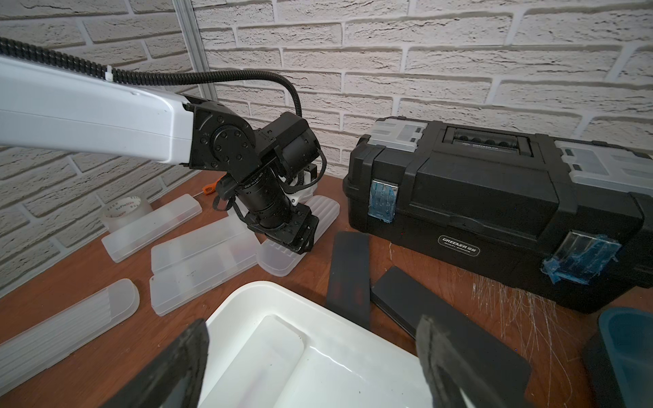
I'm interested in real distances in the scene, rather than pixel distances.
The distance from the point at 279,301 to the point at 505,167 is 14.8 in.
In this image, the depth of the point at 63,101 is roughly 6.4 in.
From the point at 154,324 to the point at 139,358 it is 1.8 in.
